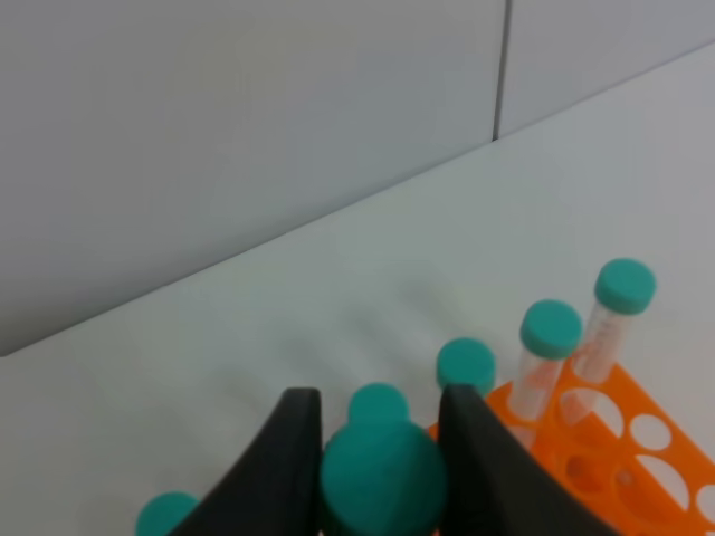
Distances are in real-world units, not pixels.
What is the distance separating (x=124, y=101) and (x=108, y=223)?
76 millimetres

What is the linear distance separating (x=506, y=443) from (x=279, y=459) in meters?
0.033

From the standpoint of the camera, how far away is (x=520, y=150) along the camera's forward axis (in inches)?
19.15

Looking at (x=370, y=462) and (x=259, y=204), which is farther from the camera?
(x=259, y=204)

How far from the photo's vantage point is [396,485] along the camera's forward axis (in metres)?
0.101

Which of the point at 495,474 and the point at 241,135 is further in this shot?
the point at 241,135

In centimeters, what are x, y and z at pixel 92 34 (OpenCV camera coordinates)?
(-12.0, -10.5, 30.2)

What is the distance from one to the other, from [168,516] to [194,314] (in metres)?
0.209

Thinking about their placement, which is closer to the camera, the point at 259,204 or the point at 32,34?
the point at 32,34

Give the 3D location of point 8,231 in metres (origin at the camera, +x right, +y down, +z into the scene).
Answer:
(-0.180, -0.020, 0.347)

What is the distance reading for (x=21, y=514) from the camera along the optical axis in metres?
0.328

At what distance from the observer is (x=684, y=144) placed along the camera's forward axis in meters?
0.484

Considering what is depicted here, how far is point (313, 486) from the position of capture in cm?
10.4

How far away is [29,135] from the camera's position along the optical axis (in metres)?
0.319

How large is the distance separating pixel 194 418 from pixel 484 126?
0.283m

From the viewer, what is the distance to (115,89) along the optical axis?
1.069ft

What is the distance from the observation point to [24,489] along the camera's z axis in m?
0.336

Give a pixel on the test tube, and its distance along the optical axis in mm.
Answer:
[383,475], 102 mm
